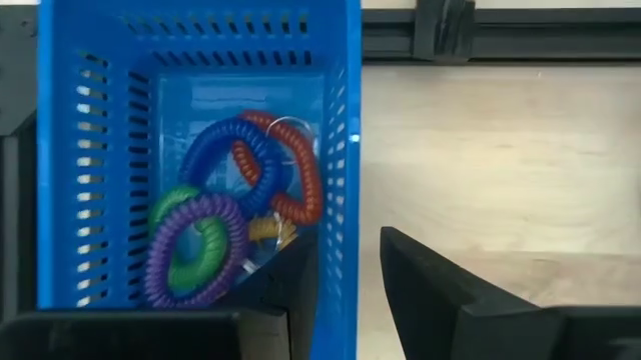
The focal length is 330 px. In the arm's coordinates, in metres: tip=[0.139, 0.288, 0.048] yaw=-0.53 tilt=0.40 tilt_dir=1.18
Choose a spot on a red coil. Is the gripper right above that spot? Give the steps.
Red coil: at (303, 213)
Spot straight below the gripper: (352, 239)
Error right in the picture ≈ -0.021 m
Error up in the picture ≈ 0.008 m
Picture right, in the arm's axes = (cos(yaw), sin(yaw)) = (cos(-0.53), sin(-0.53)) = (0.863, -0.506)
Picture up, in the arm's axes = (-sin(yaw), cos(yaw)) = (0.506, 0.863)
Move = error right × picture right + error up × picture up = -0.021 × (0.863, -0.506) + 0.008 × (0.506, 0.863) = (-0.014, 0.018) m
Goal = tip + move = (0.139, 0.288) + (-0.014, 0.018) = (0.125, 0.306) m
Distance to move = √((-0.014)² + 0.018²) = 0.023 m
Lined up (within 0.02 m)? 0.023 ≥ 0.02, so no
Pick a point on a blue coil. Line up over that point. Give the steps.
Blue coil: at (230, 130)
Spot straight below the gripper: (352, 239)
Error right in the picture ≈ -0.056 m
Error up in the picture ≈ 0.047 m
Picture right, in the arm's axes = (cos(yaw), sin(yaw)) = (cos(-0.53), sin(-0.53)) = (0.863, -0.506)
Picture up, in the arm's axes = (-sin(yaw), cos(yaw)) = (0.506, 0.863)
Move = error right × picture right + error up × picture up = -0.056 × (0.863, -0.506) + 0.047 × (0.506, 0.863) = (-0.025, 0.069) m
Goal = tip + move = (0.139, 0.288) + (-0.025, 0.069) = (0.114, 0.357) m
Distance to move = √((-0.025)² + 0.069²) = 0.073 m
Lined up to begin with (within 0.02 m)? 0.073 ≥ 0.02, so no
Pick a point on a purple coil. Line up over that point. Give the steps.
Purple coil: at (207, 205)
Spot straight below the gripper: (352, 239)
Error right in the picture ≈ -0.064 m
Error up in the picture ≈ 0.011 m
Picture right, in the arm's axes = (cos(yaw), sin(yaw)) = (cos(-0.53), sin(-0.53)) = (0.863, -0.506)
Picture up, in the arm's axes = (-sin(yaw), cos(yaw)) = (0.506, 0.863)
Move = error right × picture right + error up × picture up = -0.064 × (0.863, -0.506) + 0.011 × (0.506, 0.863) = (-0.050, 0.042) m
Goal = tip + move = (0.139, 0.288) + (-0.050, 0.042) = (0.089, 0.330) m
Distance to move = √((-0.050)² + 0.042²) = 0.065 m
Lined up to begin with (within 0.02 m)? 0.065 ≥ 0.02, so no
